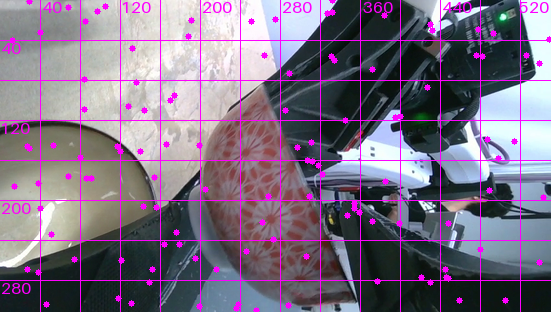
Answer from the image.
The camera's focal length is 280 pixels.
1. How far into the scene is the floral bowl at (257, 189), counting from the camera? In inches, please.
3.9 inches.
